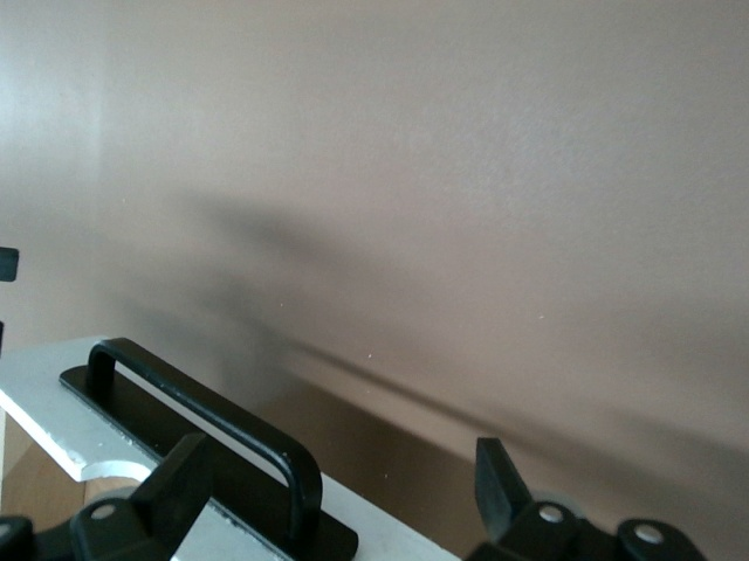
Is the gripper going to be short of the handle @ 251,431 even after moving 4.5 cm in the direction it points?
No
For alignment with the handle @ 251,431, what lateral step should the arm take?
4.0 cm to the left
